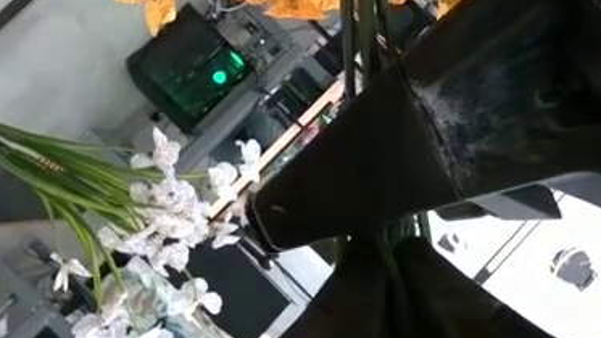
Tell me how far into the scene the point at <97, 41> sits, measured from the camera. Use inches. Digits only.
92.8
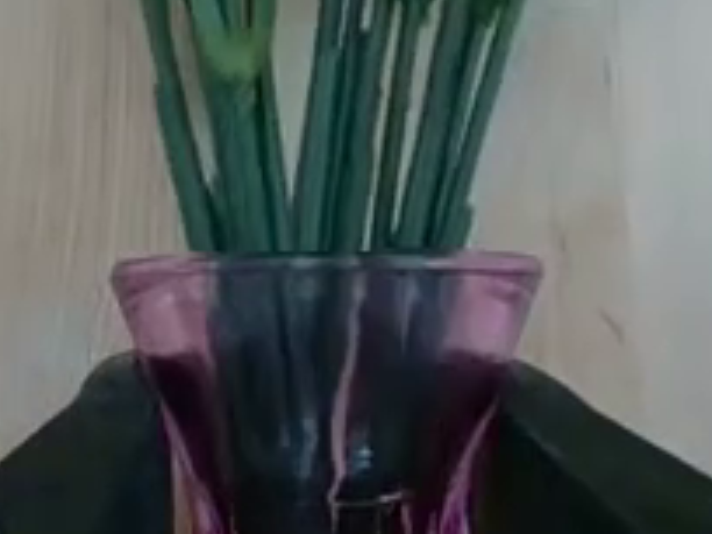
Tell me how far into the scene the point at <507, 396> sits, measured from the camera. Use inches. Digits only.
3.9
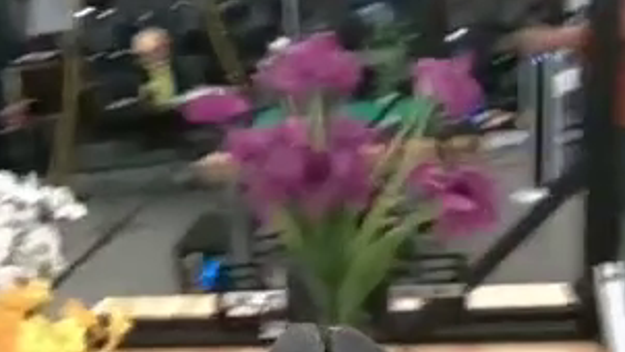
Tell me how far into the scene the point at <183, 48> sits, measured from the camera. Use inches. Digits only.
168.1
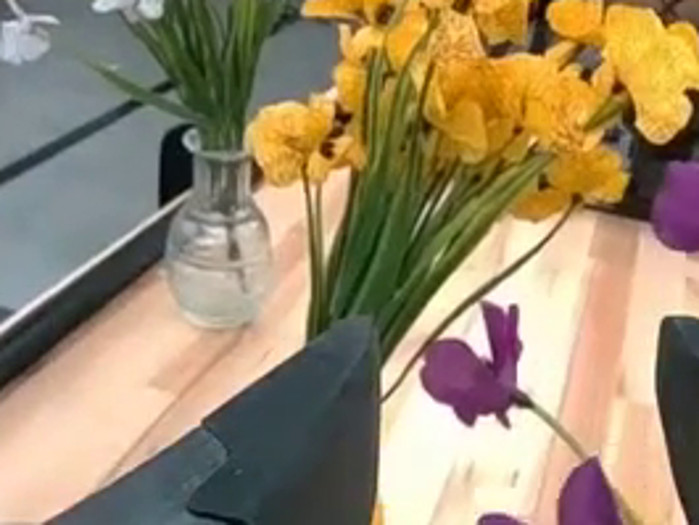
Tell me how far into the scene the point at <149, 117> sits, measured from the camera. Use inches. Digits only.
120.4
